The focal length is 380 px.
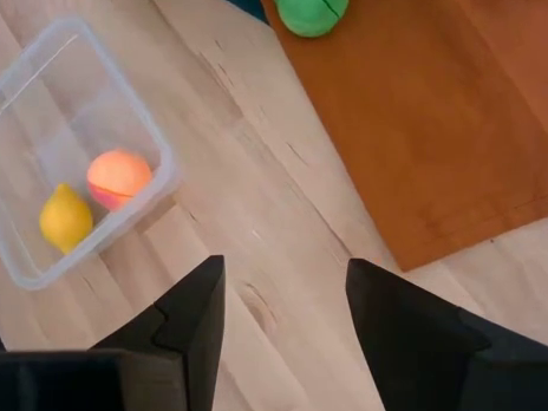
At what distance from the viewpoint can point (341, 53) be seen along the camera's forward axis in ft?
0.982

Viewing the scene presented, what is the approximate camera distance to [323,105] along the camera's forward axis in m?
0.302

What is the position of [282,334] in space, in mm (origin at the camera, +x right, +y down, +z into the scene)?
(6, 102, 302)

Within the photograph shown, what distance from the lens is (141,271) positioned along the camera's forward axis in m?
0.333

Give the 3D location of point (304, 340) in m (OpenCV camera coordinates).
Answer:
(0.023, 0.105, 0.298)

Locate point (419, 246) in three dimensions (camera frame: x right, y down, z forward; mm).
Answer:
(102, 29, 280)

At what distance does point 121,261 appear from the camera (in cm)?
33.8

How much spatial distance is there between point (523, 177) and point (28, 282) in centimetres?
36.2

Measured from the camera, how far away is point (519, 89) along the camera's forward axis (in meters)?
0.268

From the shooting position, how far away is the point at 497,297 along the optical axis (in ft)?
0.889

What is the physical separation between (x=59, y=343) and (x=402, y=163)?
1.133 feet

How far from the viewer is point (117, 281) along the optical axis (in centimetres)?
33.8

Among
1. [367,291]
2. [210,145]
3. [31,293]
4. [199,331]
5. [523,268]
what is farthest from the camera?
[31,293]

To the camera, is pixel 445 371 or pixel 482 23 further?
pixel 482 23

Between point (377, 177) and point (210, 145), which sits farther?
point (210, 145)

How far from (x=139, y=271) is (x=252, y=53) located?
21.2 centimetres

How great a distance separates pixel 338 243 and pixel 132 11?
0.935 ft

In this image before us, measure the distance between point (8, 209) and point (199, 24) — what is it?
26.7 cm

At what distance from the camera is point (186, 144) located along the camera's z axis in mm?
330

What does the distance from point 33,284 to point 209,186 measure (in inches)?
6.17

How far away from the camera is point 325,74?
0.302 meters

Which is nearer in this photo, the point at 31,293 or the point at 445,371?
the point at 445,371

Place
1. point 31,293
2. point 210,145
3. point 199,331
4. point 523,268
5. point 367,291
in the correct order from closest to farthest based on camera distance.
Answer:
point 199,331 → point 367,291 → point 523,268 → point 210,145 → point 31,293
